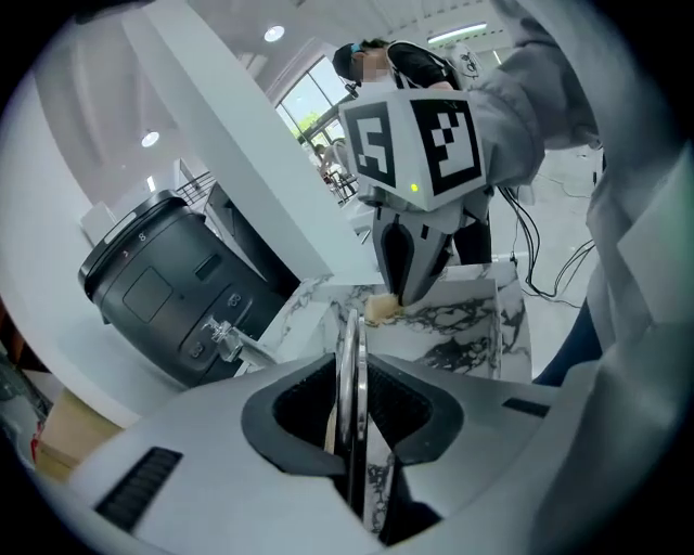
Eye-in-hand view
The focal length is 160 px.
The sponge @ 381,310 has a depth from the camera of eighteen centimetres.
The distance from the camera to pixel 380,252 comes out to nineteen centimetres.
Given pixel 449,137 and pixel 421,284, the farther one from the lens is pixel 421,284.
In this image, the depth of pixel 245,231 is roughly eighty-six centimetres.
The estimated depth of pixel 466,338 from the camera is twenty-seven centimetres.
The nearer to the camera, of pixel 446,362 and pixel 492,266, is pixel 492,266.
